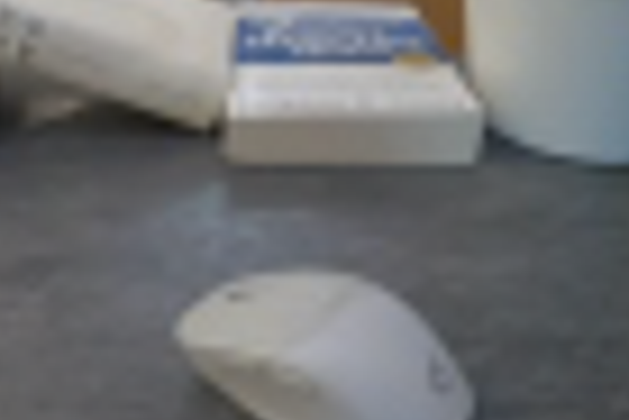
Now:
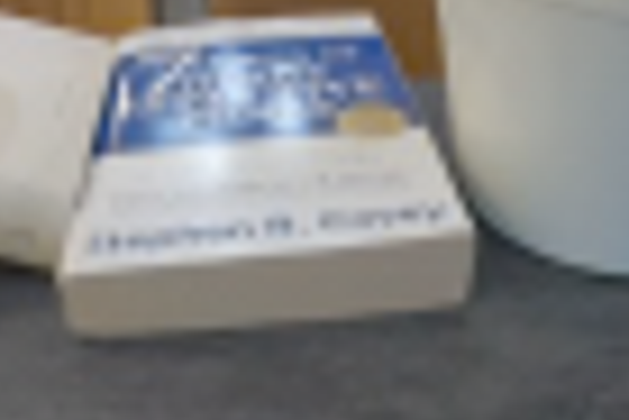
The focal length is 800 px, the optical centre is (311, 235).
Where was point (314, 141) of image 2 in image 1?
[380, 67]
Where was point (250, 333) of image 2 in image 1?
[340, 168]
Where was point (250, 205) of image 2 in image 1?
[344, 94]
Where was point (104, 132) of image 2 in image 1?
[239, 51]
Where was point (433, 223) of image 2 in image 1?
[459, 109]
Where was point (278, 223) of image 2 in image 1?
[363, 104]
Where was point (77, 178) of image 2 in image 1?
[226, 72]
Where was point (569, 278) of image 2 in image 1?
[536, 159]
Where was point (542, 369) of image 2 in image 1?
[523, 197]
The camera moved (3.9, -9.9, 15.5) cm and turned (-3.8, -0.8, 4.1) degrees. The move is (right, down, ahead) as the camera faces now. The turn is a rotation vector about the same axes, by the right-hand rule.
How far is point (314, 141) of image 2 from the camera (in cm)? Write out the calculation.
In image 1: (380, 67)
Lens distortion: small
Without the rotation = (380, 67) rotated by (3.8, 0.8, -4.1) degrees = (378, 6)
Shift in y = 6 − 141 = -135 px
Pixels from centre = 6 − 235 = -229 px
Depth = (focal length × move down − pixels from centre × move ahead) ÷ shift = (800 × (-9.9) − (-229) × 15.5) ÷ (-135) = (-7920 − (-3549.5)) ÷ (-135) = -4370.5 ÷ (-135) = 32.4 cm
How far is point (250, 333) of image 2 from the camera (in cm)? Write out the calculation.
In image 1: (340, 168)
Lens distortion: small
Without the rotation = (340, 168) rotated by (3.8, 0.8, -4.1) degrees = (345, 112)
Shift in y = 112 − 333 = -221 px
Pixels from centre = 112 − 235 = -123 px
Depth = (focal length × move down − pixels from centre × move ahead) ÷ shift = (800 × (-9.9) − (-123) × 15.5) ÷ (-221) = (-7920 − (-1906.5)) ÷ (-221) = -6013.5 ÷ (-221) = 27.2 cm
